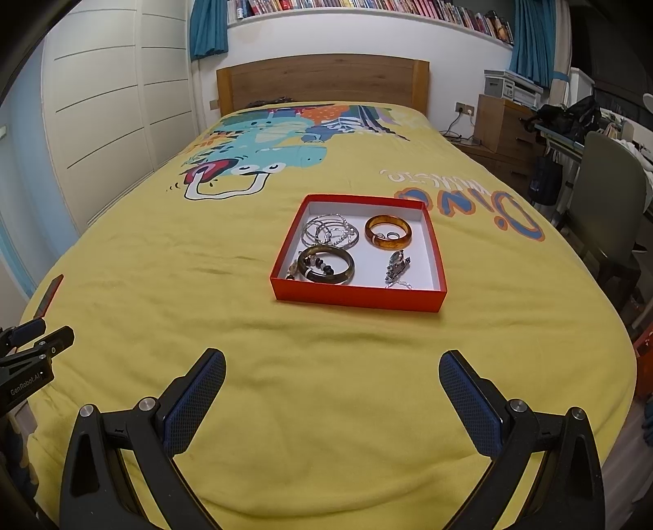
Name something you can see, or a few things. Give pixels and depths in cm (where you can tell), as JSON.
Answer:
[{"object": "silver watch", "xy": [398, 265], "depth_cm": 33.4}, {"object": "chair", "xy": [608, 212]}, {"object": "red box", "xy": [356, 297], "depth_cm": 27.9}, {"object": "wooden headboard", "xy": [322, 83], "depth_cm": 138.8}, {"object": "amber bangle", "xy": [388, 232]}, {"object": "dark bangle", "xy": [325, 265]}]

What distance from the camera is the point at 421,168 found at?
25.12 inches

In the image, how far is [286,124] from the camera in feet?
3.753

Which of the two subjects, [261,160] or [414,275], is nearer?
[414,275]

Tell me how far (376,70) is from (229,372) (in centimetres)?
193.1

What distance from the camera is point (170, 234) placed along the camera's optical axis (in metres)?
0.422

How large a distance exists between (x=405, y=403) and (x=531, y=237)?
0.433 m

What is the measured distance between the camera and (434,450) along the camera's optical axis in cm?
16.7

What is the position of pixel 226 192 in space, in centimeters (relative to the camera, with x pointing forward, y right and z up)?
(52.9, -24.9, 20.2)

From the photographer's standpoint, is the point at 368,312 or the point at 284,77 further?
the point at 284,77

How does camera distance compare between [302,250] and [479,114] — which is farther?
[479,114]

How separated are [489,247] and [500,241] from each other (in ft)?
0.121

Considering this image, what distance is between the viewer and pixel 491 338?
24.8cm

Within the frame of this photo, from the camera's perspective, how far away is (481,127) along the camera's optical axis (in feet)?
4.681

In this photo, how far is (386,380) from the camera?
223mm

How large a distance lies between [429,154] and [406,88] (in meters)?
1.102

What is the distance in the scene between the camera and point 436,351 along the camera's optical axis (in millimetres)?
243

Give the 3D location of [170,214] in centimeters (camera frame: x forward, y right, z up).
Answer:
(48.5, -37.6, 15.0)
